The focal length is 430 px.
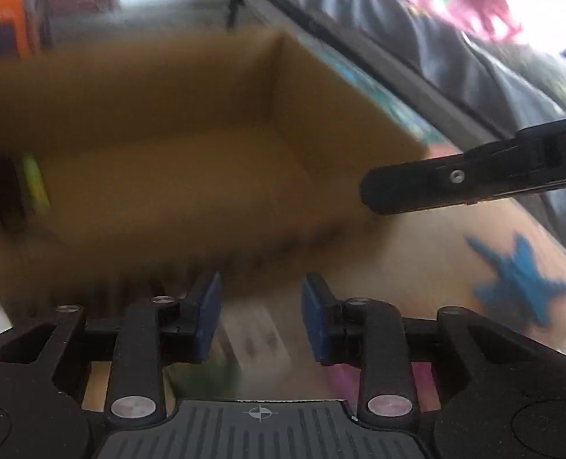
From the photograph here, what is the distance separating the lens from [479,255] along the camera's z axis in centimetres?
35.9

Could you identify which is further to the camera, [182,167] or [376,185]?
[182,167]

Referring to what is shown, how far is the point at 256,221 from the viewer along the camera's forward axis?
0.226 metres

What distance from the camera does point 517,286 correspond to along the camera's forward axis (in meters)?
0.339

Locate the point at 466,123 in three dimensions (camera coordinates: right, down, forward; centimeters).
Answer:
(25.0, -13.7, 53.7)

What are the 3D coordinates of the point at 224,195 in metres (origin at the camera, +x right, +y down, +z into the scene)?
(-0.049, -0.028, 0.359)

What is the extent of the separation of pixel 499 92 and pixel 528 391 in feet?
1.727

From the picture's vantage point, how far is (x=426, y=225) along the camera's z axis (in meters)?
0.375

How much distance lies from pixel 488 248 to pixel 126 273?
0.310m

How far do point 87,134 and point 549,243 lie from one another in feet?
1.513

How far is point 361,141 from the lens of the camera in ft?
1.039

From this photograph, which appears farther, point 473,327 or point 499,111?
point 499,111

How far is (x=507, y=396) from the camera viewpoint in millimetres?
63

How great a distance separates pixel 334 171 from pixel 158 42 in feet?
0.607

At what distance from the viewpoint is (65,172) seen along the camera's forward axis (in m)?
0.342

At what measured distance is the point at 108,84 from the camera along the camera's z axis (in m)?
0.333

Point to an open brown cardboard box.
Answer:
(122, 216)

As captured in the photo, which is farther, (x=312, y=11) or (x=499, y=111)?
(x=312, y=11)
